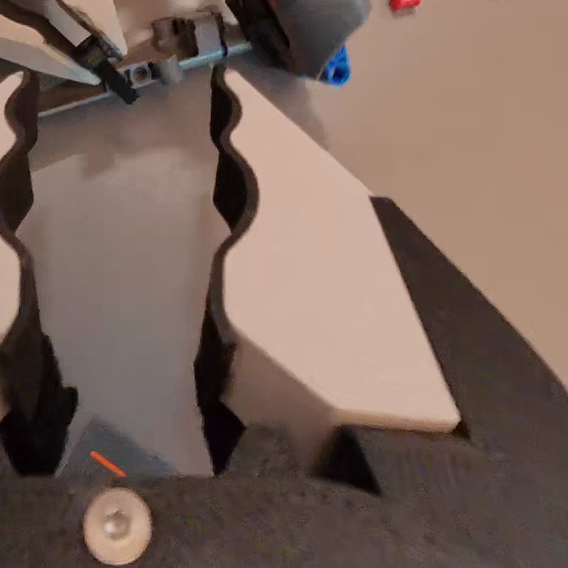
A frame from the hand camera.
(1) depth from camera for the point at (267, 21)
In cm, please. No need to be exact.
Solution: 16 centimeters
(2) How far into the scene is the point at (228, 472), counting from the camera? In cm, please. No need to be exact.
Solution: 6 centimeters
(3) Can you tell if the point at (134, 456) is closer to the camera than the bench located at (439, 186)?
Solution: yep
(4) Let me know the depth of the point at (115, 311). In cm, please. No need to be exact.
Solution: 17 centimeters
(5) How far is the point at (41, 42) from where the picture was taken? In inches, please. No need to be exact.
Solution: 5 inches
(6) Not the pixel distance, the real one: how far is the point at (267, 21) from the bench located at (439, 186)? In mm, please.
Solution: 74 millimeters
